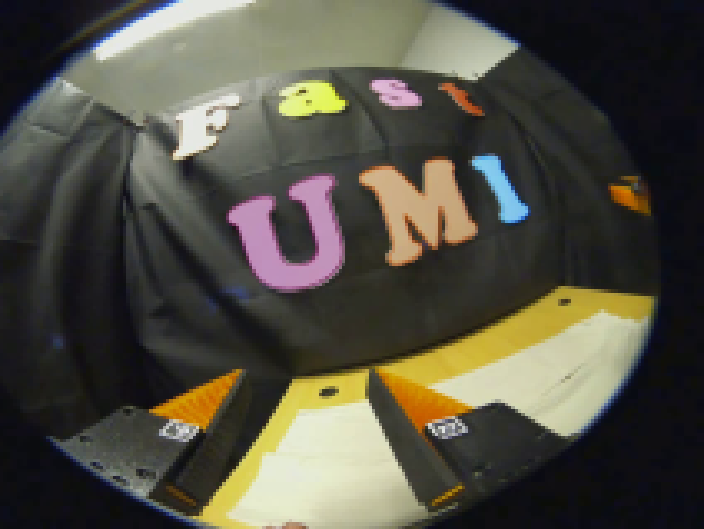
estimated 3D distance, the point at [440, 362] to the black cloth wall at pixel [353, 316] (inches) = 12.4
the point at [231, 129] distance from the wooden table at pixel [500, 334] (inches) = 46.7
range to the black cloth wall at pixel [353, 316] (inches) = 27.0
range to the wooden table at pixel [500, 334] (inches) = 24.8
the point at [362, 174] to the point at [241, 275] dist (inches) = 19.4
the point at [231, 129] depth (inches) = 23.7
